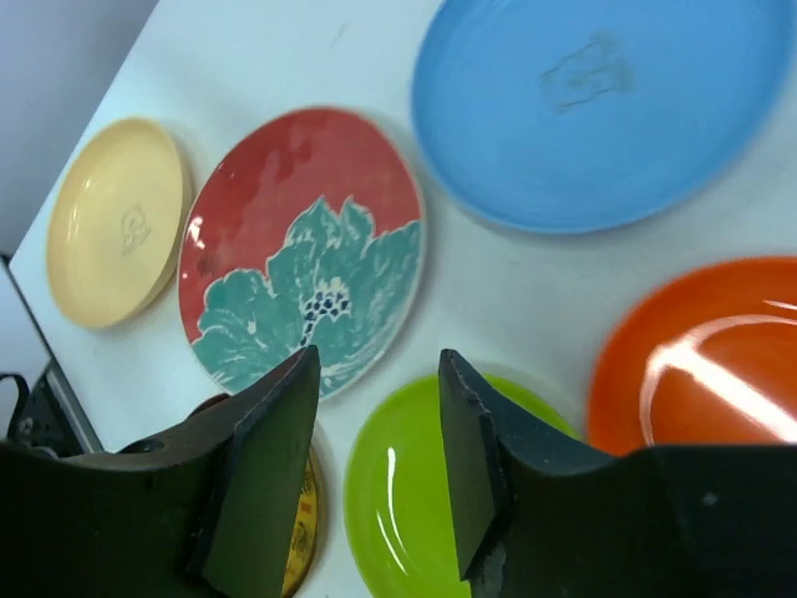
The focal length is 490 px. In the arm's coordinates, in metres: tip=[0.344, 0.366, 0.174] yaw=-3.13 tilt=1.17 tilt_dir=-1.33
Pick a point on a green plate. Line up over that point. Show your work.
Green plate: at (400, 528)
Spot straight below the gripper: (507, 388)
Gap right in the picture: about -0.068 m
Gap up in the picture: about -0.082 m
Picture right, in the arm's axes = (cos(yaw), sin(yaw)) = (cos(-3.13), sin(-3.13)) = (-1.000, -0.012)
Picture up, in the arm's axes = (-sin(yaw), cos(yaw)) = (0.012, -1.000)
Move = gap right * picture right + gap up * picture up = -0.068 * (-1.000, -0.012) + (-0.082) * (0.012, -1.000) = (0.067, 0.083) m
Goal = tip + move = (0.344, 0.366) + (0.067, 0.083) = (0.411, 0.449) m
Length of the move = sqrt(0.067^2 + 0.083^2) = 0.107 m
Lined up before moving (within 0.02 m)? 0.107 >= 0.02, so no
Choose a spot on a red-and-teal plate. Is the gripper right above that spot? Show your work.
Red-and-teal plate: at (305, 239)
Spot straight below the gripper: (507, 388)
Gap right in the picture: about -0.140 m
Gap up in the picture: about 0.108 m
Picture right, in the arm's axes = (cos(yaw), sin(yaw)) = (cos(-3.13), sin(-3.13)) = (-1.000, -0.012)
Picture up, in the arm's axes = (-sin(yaw), cos(yaw)) = (0.012, -1.000)
Move = gap right * picture right + gap up * picture up = -0.140 * (-1.000, -0.012) + 0.108 * (0.012, -1.000) = (0.141, -0.106) m
Goal = tip + move = (0.344, 0.366) + (0.141, -0.106) = (0.485, 0.260) m
Length of the move = sqrt(0.141^2 + (-0.106)^2) = 0.176 m
Lined up (within 0.02 m)? 0.176 >= 0.02, so no
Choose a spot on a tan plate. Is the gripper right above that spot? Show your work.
Tan plate: at (122, 204)
Spot straight below the gripper: (507, 388)
Gap right in the picture: about -0.369 m
Gap up in the picture: about 0.182 m
Picture right, in the arm's axes = (cos(yaw), sin(yaw)) = (cos(-3.13), sin(-3.13)) = (-1.000, -0.012)
Picture up, in the arm's axes = (-sin(yaw), cos(yaw)) = (0.012, -1.000)
Move = gap right * picture right + gap up * picture up = -0.369 * (-1.000, -0.012) + 0.182 * (0.012, -1.000) = (0.371, -0.178) m
Goal = tip + move = (0.344, 0.366) + (0.371, -0.178) = (0.715, 0.188) m
Length of the move = sqrt(0.371^2 + (-0.178)^2) = 0.411 m
Lined up (within 0.02 m)? 0.411 >= 0.02, so no
